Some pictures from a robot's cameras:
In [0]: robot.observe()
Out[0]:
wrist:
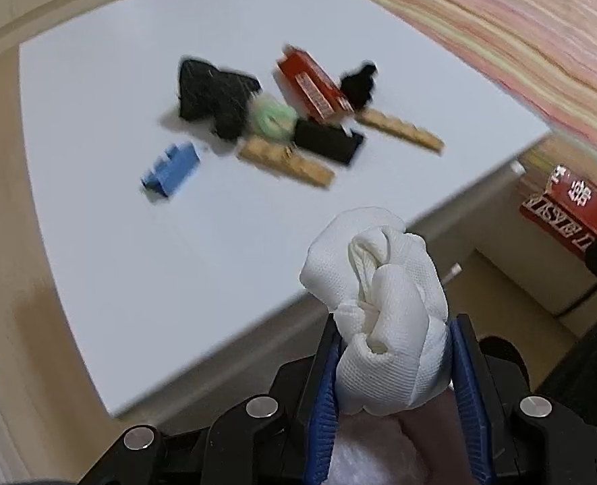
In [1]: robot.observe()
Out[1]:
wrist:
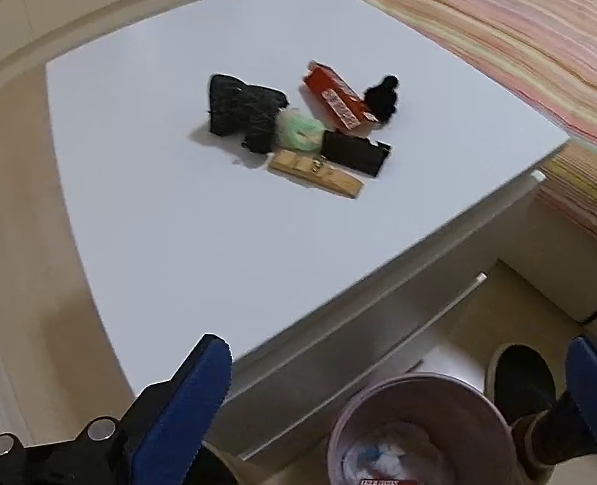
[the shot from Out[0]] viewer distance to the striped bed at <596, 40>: 0.539 metres
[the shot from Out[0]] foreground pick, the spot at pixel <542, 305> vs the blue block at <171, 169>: the blue block at <171, 169>
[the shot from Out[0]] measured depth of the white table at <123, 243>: 0.211 metres
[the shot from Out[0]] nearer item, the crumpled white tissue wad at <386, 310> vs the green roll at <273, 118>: the crumpled white tissue wad
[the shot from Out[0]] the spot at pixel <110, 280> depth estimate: 0.199 metres
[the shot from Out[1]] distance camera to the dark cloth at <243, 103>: 0.247 metres
